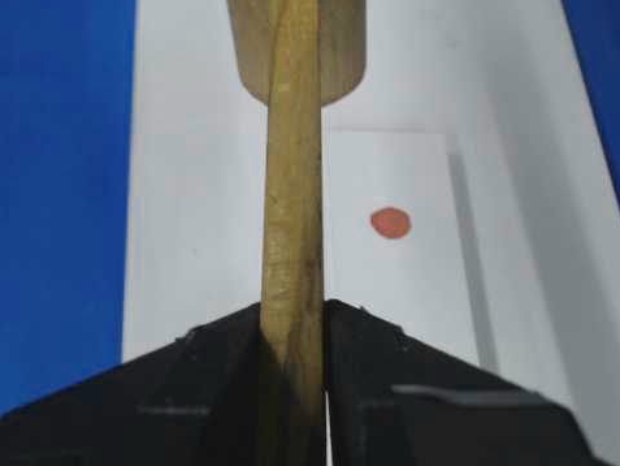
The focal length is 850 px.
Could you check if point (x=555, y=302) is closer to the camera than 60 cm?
Yes
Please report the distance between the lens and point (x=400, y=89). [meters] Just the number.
0.430
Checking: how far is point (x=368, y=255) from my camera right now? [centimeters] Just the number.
36.2
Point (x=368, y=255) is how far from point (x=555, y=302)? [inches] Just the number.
3.4
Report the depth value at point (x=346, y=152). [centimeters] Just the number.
39.3
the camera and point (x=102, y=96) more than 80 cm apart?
No
